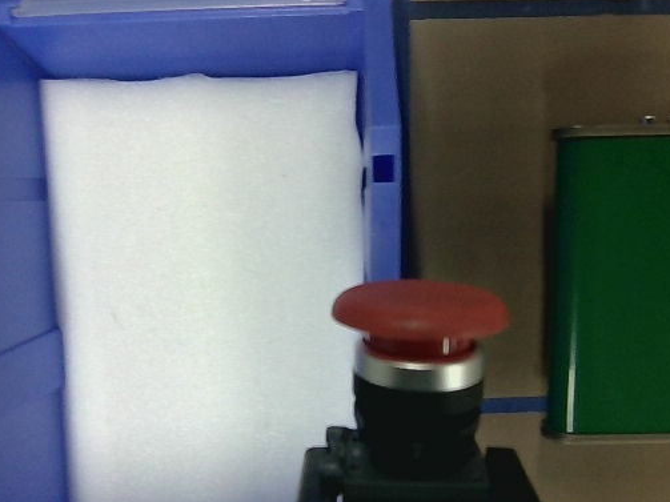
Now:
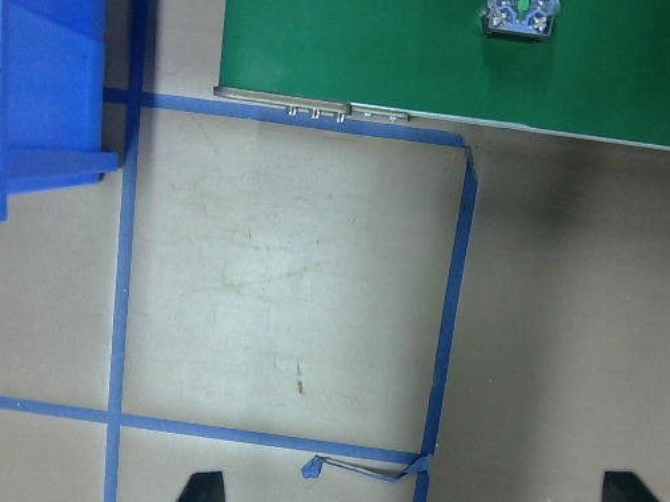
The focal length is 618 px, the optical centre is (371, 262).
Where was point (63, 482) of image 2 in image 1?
out of view
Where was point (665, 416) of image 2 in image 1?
out of view
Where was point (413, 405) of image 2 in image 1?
out of view
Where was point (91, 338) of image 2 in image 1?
out of view
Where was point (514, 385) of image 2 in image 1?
out of view
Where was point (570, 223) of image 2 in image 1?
out of view
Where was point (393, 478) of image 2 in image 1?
out of view
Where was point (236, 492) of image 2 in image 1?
out of view
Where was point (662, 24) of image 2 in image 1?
out of view
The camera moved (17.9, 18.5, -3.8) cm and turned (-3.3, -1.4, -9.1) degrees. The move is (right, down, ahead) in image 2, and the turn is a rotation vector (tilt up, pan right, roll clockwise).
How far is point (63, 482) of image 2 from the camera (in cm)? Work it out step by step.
Same point in image 1: out of view, so can't triangulate
Depth ≈ 48.0 cm
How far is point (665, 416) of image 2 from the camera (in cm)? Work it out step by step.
Same point in image 1: out of view, so can't triangulate
Depth ≈ 45.7 cm
